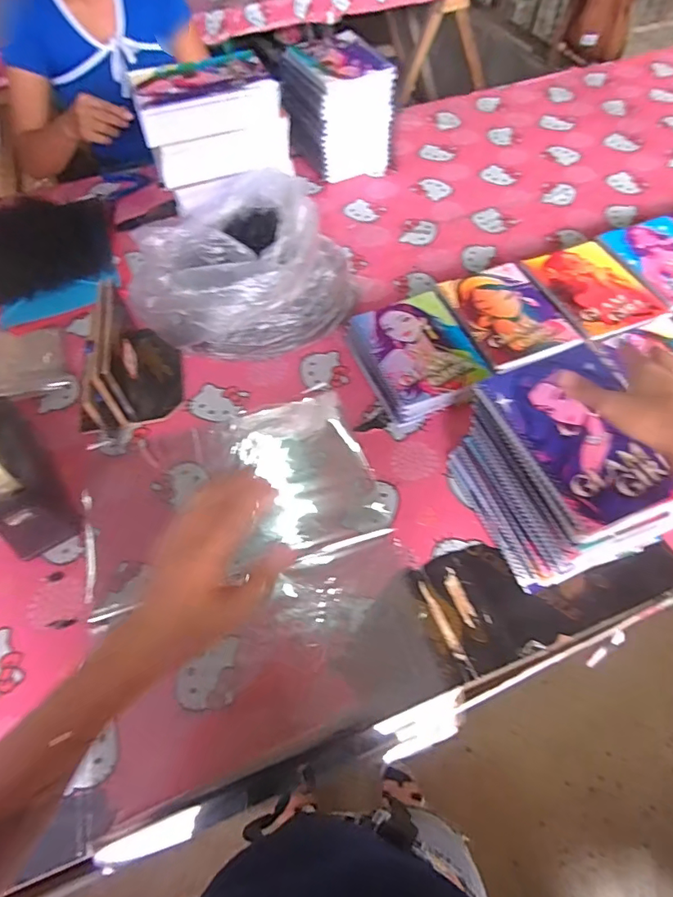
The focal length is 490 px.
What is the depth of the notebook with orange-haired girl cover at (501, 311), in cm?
78.4
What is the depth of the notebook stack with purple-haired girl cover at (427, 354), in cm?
76.3
